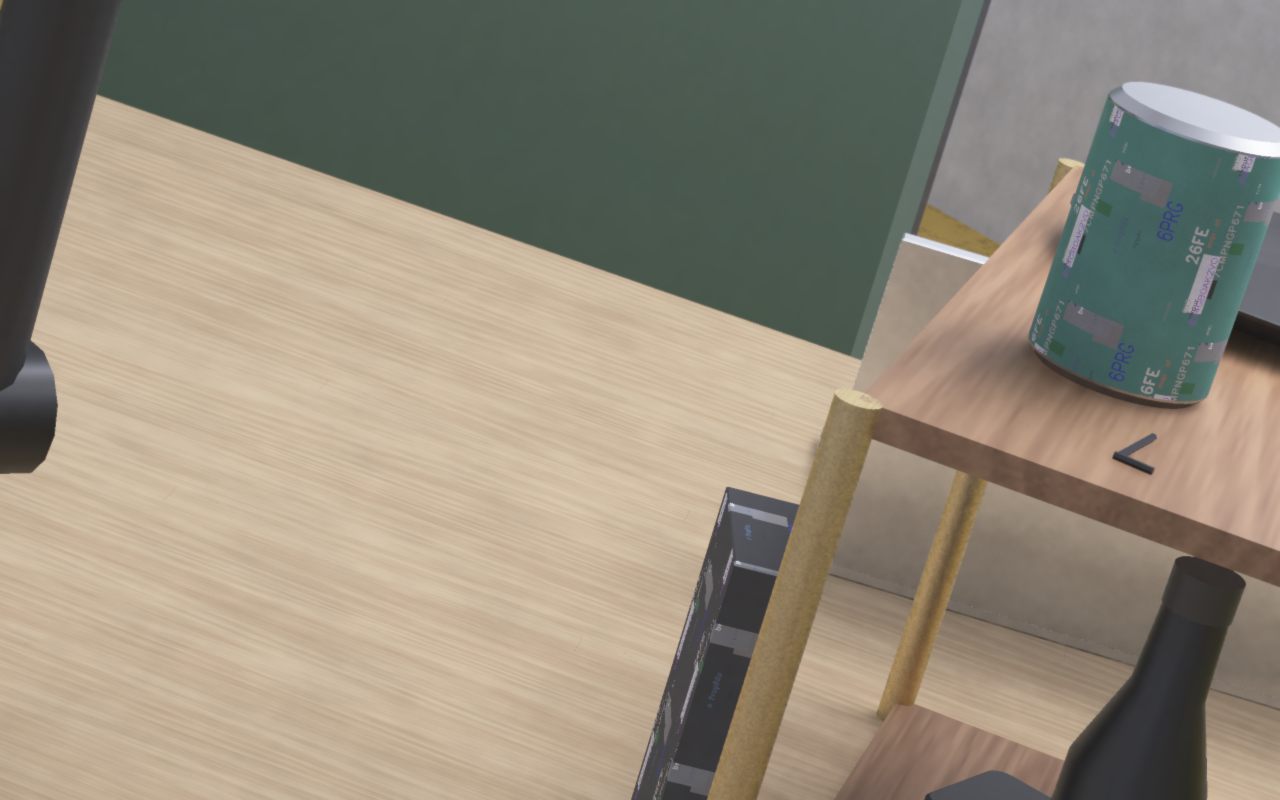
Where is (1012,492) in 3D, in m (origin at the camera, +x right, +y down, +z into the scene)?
(0.213, 0.053, 1.796)

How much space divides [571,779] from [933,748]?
22.0 centimetres

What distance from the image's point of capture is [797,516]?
1132mm

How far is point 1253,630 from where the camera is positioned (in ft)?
5.96

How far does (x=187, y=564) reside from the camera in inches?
63.48

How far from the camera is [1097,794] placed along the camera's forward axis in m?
1.28

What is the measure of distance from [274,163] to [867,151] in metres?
0.52

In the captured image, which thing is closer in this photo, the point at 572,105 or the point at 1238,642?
the point at 1238,642

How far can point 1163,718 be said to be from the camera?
4.186 ft

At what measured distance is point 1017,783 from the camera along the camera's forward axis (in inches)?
62.52

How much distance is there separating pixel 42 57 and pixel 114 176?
996mm

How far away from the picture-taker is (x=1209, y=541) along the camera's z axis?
3.591ft

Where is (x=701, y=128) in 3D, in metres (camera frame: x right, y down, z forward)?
(0.051, -0.224, 2.596)

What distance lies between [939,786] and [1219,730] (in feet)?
0.90

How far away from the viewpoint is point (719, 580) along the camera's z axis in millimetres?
1334

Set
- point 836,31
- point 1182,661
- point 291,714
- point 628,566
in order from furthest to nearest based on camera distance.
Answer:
point 836,31 → point 628,566 → point 291,714 → point 1182,661

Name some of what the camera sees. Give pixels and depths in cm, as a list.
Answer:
- can [1158,245]: 118.4 cm

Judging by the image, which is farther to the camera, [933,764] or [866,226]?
[866,226]
